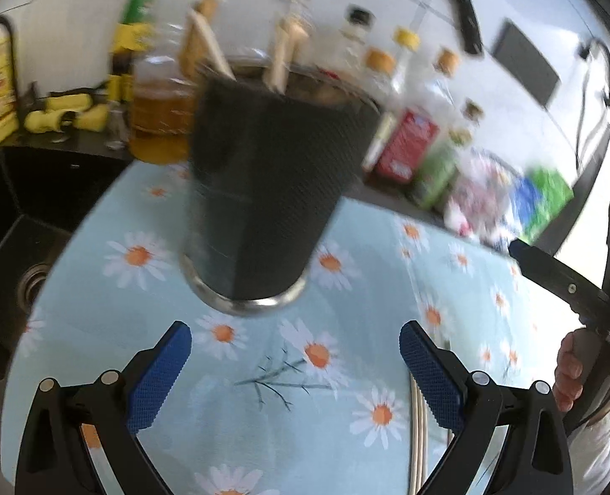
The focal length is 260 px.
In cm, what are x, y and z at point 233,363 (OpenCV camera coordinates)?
(-5.1, 8.3, 16.7)

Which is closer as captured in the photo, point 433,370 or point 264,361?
point 433,370

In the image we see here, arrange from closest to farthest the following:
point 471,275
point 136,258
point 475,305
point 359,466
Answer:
point 359,466, point 136,258, point 475,305, point 471,275

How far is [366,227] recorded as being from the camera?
0.32 meters

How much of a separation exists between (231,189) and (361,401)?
0.18 meters

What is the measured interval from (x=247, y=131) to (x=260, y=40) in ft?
0.71

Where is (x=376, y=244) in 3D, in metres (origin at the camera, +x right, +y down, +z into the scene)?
(0.087, -0.004, 0.307)

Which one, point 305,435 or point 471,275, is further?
point 471,275

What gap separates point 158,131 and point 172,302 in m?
0.20

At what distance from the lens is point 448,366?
0.07 metres

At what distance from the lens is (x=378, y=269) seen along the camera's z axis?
279mm

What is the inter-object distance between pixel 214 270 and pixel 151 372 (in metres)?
0.10

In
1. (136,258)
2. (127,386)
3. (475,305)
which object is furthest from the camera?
(475,305)

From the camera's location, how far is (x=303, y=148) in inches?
4.08

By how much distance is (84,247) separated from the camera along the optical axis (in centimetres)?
17.5

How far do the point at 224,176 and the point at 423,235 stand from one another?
12.76 inches

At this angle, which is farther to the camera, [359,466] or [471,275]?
[471,275]

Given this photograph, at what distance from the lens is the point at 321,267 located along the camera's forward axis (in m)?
0.25

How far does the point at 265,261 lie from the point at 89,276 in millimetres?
157

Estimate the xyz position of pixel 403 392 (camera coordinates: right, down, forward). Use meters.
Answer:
(0.087, 0.126, 0.189)

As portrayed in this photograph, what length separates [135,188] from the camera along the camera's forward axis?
24.1cm

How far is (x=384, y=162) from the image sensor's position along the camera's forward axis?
1.186 feet

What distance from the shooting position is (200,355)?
162mm
